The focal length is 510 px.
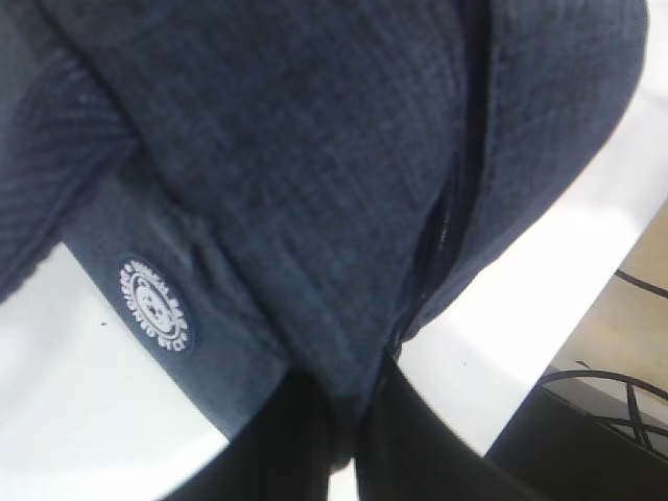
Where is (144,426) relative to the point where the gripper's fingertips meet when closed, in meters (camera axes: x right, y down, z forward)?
(-0.092, 0.060, 0.126)

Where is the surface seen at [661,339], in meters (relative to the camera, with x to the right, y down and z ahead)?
(0.657, 0.214, 1.041)

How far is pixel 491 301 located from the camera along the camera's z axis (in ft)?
0.943

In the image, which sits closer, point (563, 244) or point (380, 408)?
point (380, 408)

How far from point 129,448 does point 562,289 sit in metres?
0.243

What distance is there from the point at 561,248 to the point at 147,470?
0.249 m

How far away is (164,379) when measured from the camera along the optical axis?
0.826 ft

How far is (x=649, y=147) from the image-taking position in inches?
12.55

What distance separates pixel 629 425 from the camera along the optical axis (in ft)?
1.789

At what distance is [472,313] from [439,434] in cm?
21.7

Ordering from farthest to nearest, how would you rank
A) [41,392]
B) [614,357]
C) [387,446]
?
[614,357] → [41,392] → [387,446]

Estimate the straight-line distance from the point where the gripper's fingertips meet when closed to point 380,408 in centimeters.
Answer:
3.7

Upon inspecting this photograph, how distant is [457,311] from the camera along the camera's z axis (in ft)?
0.928

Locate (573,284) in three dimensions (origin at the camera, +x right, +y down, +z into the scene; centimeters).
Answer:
(13.9, 3.0, 30.0)

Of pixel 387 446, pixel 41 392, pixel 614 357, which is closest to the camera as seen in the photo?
pixel 387 446

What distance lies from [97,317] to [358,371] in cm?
20.0

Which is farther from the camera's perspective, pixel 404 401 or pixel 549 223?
pixel 549 223

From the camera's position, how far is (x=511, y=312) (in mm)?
289

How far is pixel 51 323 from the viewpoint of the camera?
0.246 metres

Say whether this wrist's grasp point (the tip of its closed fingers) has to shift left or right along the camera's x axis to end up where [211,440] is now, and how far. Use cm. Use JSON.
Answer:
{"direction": "left", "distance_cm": 6.2}

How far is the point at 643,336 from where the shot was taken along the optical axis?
103.5cm

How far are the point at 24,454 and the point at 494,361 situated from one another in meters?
0.236

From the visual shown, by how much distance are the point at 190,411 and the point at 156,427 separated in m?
0.017

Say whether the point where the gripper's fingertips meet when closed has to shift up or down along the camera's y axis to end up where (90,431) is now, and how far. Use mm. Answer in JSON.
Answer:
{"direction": "down", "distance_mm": 61}

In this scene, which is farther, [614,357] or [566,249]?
[614,357]

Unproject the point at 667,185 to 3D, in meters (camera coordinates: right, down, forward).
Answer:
(0.205, -0.030, 0.319)

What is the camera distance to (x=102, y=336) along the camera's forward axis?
249 millimetres
